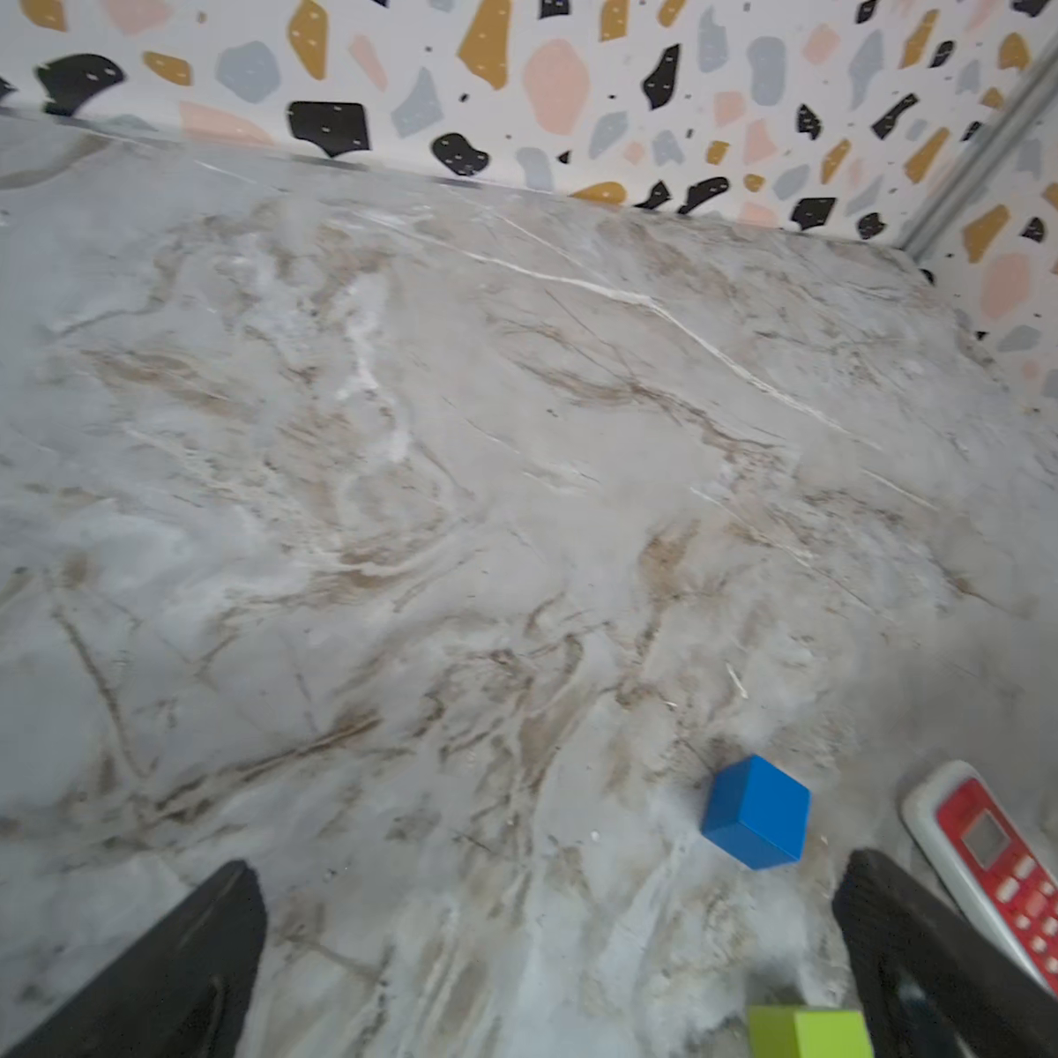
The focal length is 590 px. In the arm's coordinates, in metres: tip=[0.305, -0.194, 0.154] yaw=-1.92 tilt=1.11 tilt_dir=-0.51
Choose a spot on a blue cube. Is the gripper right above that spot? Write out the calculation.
Blue cube: at (756, 802)
Where the gripper would land: (410, 960)
Offset right in the picture ~ 0.130 m
Offset up in the picture ~ 0.050 m
Picture right, in the arm's axes = (cos(yaw), sin(yaw)) = (cos(-1.92), sin(-1.92)) = (-0.342, -0.940)
Picture up, in the arm's axes = (-sin(yaw), cos(yaw)) = (0.940, -0.342)
Move = offset right * picture right + offset up * picture up = 0.130 * (-0.342, -0.940) + 0.050 * (0.940, -0.342) = (0.003, -0.139) m
Target = tip + move = (0.305, -0.194) + (0.003, -0.139) = (0.308, -0.333) m
Distance to move = sqrt(0.003**2 + (-0.139)**2) = 0.139 m
Lined up (within 0.02 m)? 0.139 >= 0.02, so no
